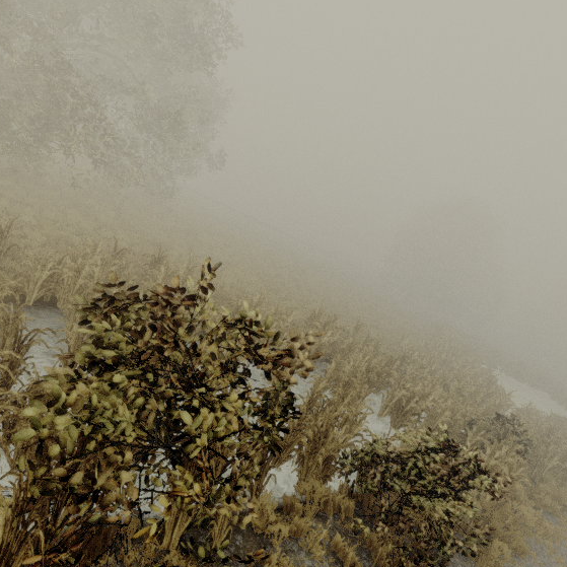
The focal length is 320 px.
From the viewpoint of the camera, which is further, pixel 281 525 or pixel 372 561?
pixel 372 561

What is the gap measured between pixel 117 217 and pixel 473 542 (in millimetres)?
19301

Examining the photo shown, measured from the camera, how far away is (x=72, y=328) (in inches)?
296

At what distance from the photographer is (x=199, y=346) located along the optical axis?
445 centimetres

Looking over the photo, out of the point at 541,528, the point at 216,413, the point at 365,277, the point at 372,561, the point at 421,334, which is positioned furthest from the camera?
the point at 365,277

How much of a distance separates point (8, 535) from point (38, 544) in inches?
33.9

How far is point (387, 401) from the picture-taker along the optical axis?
1141 cm

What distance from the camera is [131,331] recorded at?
12.2 feet

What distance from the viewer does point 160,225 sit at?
816 inches

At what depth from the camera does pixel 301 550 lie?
5.20 meters

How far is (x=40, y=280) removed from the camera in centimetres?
783

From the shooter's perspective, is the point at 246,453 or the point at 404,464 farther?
the point at 404,464

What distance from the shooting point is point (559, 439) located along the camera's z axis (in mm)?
14209

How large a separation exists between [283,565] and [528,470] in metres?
13.8

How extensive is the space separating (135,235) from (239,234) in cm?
1808

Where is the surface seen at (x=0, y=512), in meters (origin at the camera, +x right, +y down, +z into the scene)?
(-2.26, 1.83, 2.47)

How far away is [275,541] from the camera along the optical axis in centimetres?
501

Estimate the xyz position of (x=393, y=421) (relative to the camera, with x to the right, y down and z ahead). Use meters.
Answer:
(3.84, 4.87, 11.32)

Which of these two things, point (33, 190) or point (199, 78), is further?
point (199, 78)

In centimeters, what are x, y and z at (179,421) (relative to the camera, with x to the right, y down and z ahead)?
(-124, 164, 376)

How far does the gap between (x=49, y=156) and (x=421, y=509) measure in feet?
65.6

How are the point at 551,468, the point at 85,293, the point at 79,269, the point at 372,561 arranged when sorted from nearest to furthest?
the point at 372,561
the point at 85,293
the point at 79,269
the point at 551,468
